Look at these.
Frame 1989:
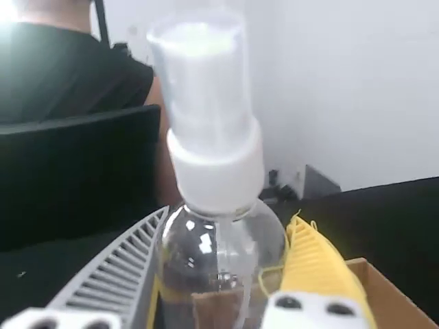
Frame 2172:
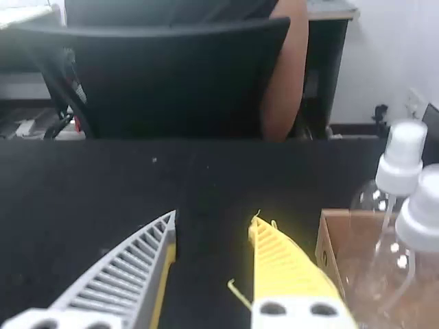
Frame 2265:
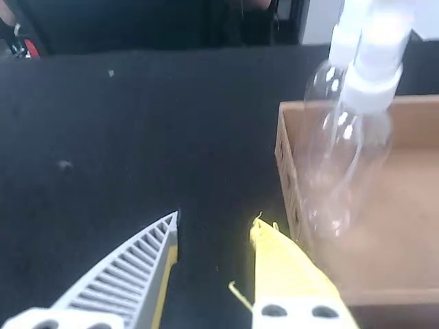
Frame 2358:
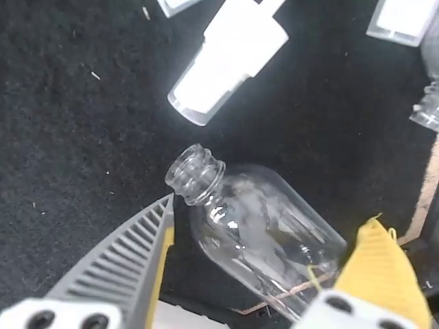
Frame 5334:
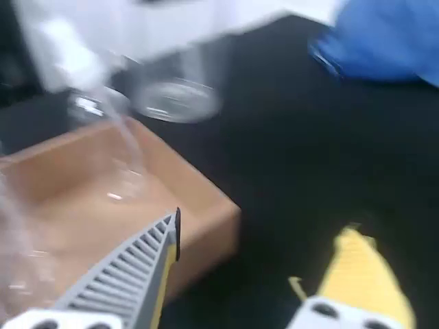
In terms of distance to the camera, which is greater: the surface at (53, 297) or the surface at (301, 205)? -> surface at (301, 205)
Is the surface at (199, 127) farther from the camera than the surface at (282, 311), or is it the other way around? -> surface at (199, 127)
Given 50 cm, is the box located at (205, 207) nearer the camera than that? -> yes
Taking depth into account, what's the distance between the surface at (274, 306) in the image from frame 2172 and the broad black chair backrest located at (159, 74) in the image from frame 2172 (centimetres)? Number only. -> 44.7
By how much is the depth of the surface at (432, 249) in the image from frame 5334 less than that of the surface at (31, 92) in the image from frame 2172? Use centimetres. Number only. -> 177.2
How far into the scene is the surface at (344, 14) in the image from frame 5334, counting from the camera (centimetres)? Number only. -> 41.5
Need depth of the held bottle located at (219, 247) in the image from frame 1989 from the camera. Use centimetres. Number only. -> 10.1
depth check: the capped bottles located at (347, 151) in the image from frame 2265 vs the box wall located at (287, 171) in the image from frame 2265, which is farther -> box wall
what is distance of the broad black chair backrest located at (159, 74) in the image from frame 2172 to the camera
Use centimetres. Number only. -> 48.2
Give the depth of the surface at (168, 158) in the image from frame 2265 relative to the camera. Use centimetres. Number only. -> 29.3
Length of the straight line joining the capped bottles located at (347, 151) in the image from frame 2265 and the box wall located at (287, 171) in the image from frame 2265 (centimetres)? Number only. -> 5.7
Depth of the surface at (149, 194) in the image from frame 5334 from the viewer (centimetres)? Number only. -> 28.7
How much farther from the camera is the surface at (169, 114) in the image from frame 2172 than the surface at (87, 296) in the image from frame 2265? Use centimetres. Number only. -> 46.6
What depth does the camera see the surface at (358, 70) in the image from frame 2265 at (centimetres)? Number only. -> 14.3
